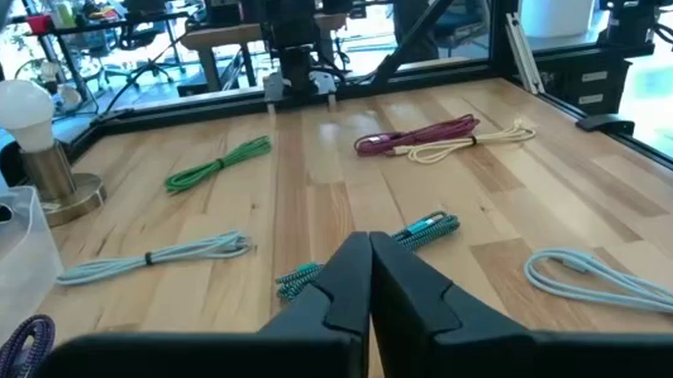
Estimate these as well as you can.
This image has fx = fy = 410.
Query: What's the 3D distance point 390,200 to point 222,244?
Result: 17.0 cm
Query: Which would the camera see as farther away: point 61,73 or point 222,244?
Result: Point 61,73
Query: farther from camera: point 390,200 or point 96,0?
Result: Point 96,0
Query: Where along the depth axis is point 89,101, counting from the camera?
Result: 393.7 cm
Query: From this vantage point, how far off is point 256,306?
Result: 31.3 cm
